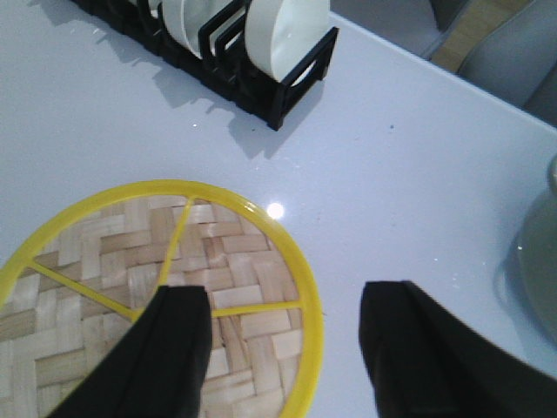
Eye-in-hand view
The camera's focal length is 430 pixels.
how far away is the spot at pixel [406, 140] from the camera in this shot
Answer:
About 21.6 inches from the camera.
Can you tell if the spot at pixel [260, 269] is more than 7 inches away from the camera? Write 1 for yes and 0 for no.
Answer:
1
Estimate the distance between the camera and the spot at pixel [336, 164].
Answer:
Around 20.6 inches.
Which of the spot at pixel [271, 93] and the spot at pixel [414, 312] is at the greater distance from the camera?
Answer:
The spot at pixel [271, 93] is the more distant one.
